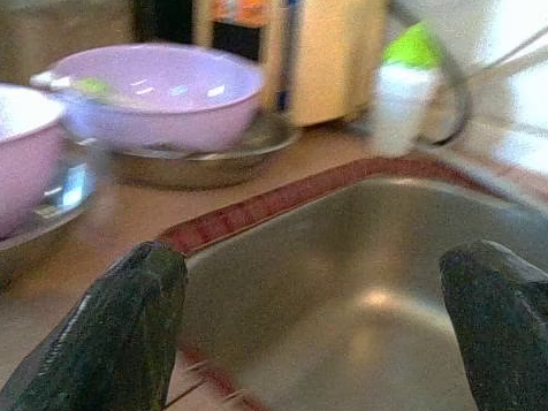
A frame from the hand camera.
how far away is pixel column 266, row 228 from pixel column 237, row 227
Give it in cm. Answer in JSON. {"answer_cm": 2.9}
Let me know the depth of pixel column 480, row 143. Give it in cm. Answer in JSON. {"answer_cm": 47.8}
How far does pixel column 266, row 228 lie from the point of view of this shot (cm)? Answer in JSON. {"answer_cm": 32.5}
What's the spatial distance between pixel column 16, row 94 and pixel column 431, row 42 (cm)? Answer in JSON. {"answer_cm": 32.7}
